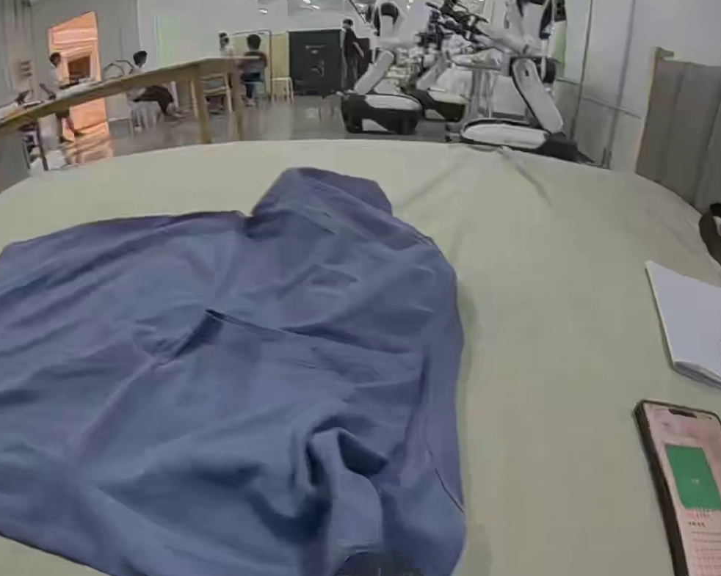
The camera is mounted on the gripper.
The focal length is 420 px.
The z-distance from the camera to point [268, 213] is 18.3 inches.
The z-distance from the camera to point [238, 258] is 16.3 inches.
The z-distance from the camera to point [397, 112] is 142.0 inches.
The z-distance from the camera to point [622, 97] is 102.4 inches.
